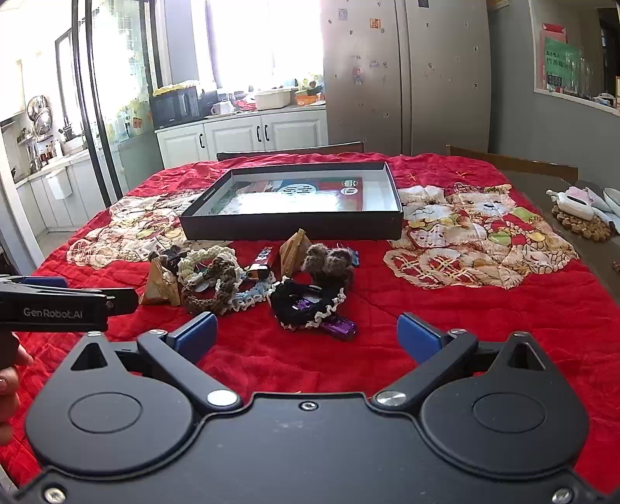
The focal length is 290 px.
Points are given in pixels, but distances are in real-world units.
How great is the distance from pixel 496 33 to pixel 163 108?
232.4 cm

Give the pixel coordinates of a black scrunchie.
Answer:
(306, 306)

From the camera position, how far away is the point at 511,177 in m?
0.585

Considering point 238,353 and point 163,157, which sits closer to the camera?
point 238,353

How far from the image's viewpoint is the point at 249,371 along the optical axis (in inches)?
8.62

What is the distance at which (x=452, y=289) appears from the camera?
0.278m

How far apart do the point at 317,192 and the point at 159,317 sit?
13.46 inches

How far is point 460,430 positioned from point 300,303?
24.0 centimetres

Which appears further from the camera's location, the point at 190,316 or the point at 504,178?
the point at 504,178

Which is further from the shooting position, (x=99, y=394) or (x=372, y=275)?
(x=372, y=275)

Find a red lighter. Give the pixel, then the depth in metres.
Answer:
(264, 262), 0.320 metres

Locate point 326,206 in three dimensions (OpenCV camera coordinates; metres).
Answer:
(0.030, -0.060, 0.463)

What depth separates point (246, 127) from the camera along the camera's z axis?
1870 mm

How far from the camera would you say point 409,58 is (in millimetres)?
1180

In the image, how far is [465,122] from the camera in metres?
1.295

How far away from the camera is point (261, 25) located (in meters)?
1.834

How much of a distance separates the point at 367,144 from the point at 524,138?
84.4 cm

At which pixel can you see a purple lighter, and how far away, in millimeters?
(340, 328), 247 millimeters

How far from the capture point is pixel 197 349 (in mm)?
98

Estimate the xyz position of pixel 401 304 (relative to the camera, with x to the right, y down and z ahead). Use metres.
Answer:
(0.093, 0.060, 0.273)
